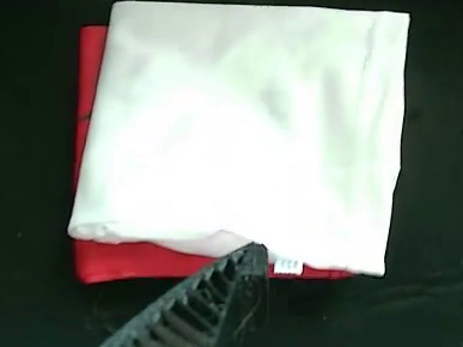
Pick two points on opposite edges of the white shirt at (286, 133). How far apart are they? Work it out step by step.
Physical size ≈ 17.3 cm
Edge pixels: (91, 115), (400, 145)
Apparent size = sqrt((400 - 91)^2 + (145 - 115)^2) = 310 px
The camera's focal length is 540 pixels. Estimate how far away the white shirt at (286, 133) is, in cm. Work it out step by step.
Depth = focal length * physical size / apparent size = 540 * 17.3 / 310 = 30.1 cm
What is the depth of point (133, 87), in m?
0.301
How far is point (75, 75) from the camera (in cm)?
33.3
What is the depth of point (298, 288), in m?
0.326
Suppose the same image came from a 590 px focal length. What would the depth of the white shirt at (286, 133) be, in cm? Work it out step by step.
Depth = focal length * physical size / apparent size = 590 * 17.3 / 310 = 32.9 cm
